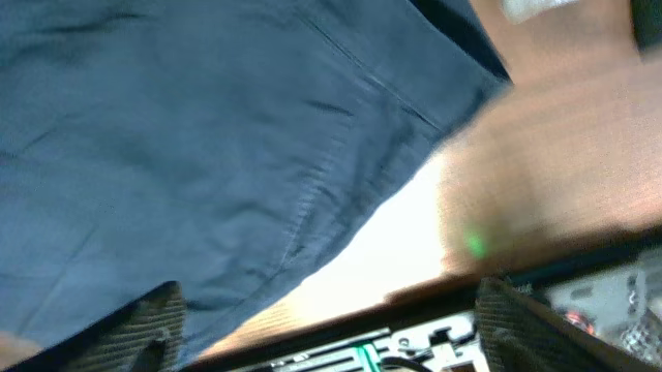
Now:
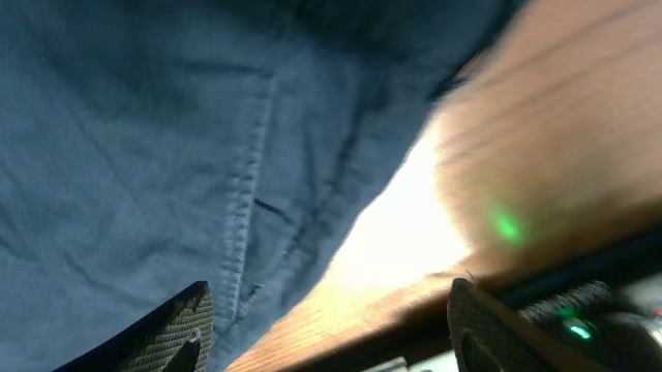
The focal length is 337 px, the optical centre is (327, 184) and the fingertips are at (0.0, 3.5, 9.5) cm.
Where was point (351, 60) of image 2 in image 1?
[395, 112]
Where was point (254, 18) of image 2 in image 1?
[349, 82]
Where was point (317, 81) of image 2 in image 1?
[374, 120]
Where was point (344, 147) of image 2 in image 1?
[382, 161]
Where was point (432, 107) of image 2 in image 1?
[434, 148]
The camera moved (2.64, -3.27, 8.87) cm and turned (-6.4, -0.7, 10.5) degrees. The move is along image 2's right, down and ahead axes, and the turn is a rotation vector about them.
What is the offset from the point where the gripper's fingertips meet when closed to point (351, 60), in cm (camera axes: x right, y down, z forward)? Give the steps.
In image 1: (395, 112)
Lens distortion: small
Without the rotation = (395, 112) rotated by (6.4, 0.7, -10.5) degrees = (383, 59)
Parallax in x = 383 - 351 = 32 px
Pixels from centre = 383 - 327 = 56 px
Depth = (focal length * move right - pixels from centre * move ahead) / parallax = (337 * 2.64 - 56 * 8.87) / 32 = (889.68 - 496.72) / 32 = 392.96 / 32 = 12.3 cm
Right of the camera = (x - centre x) * depth / focal length = (351 - 327) * 12.3 / 337 = 0.9 cm
Down from the camera = (y - centre y) * depth / focal length = (60 - 184) * 12.3 / 337 = -4.5 cm
From the fingertips = (right, down, depth) - fingertips = (0.9, -4.5, 12.3) - (0.0, 3.5, 9.5) = (0.9, -8.0, 2.8) cm
Would closing now pinch that exact spot? no
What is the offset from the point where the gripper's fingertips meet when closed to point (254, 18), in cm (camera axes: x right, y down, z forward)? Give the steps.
In image 1: (349, 82)
Lens distortion: small
Without the rotation = (349, 82) rotated by (6.4, 0.7, -10.5) degrees = (331, 37)
Parallax in x = 331 - 254 = 77 px
Pixels from centre = 331 - 327 = 4 px
Depth = (focal length * move right - pixels from centre * move ahead) / parallax = (337 * 2.64 - 4 * 8.87) / 77 = (889.68 - 35.48) / 77 = 854.2 / 77 = 11.1 cm
Right of the camera = (x - centre x) * depth / focal length = (254 - 327) * 11.1 / 337 = -2.4 cm
Down from the camera = (y - centre y) * depth / focal length = (18 - 184) * 11.1 / 337 = -5.5 cm
From the fingertips = (right, down, depth) - fingertips = (-2.4, -5.5, 11.1) - (0.0, 3.5, 9.5) = (-2.4, -9.0, 1.6) cm
Would closing now pinch that exact spot? no
